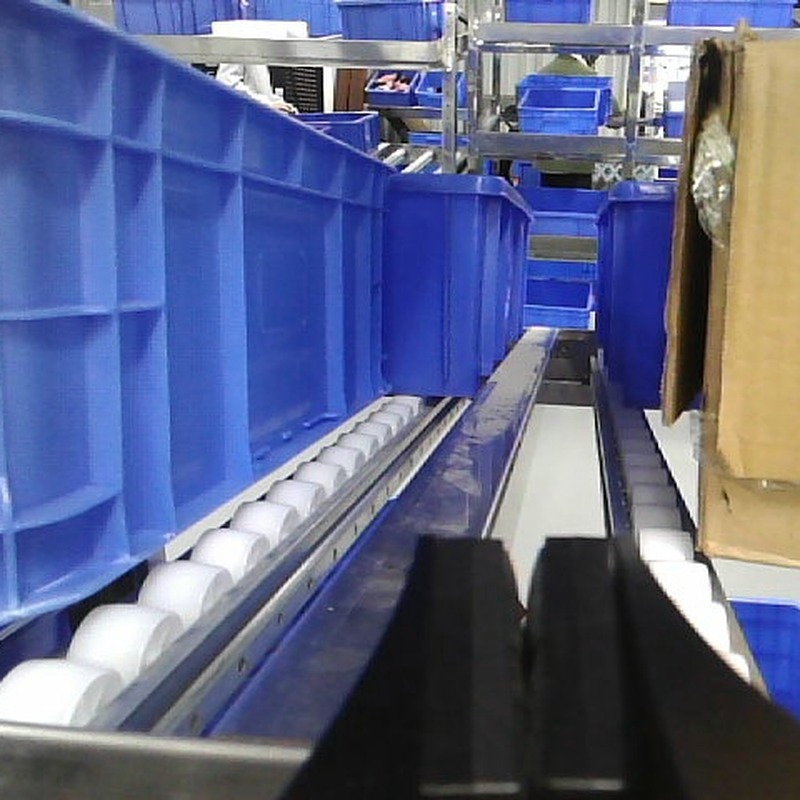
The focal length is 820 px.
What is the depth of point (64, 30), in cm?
22.7
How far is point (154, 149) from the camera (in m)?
0.280
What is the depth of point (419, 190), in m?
0.619
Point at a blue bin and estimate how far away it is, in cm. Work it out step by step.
Position in the image: (454, 245)
Opposite edges: (449, 394), (459, 176)
Size in the image = sqrt((459 - 449)^2 + (394 - 176)^2) = 218 px
Real size: about 16.7 cm
Depth = focal length * real size / size in the image = 820 * 16.7 / 218 = 62.8 cm
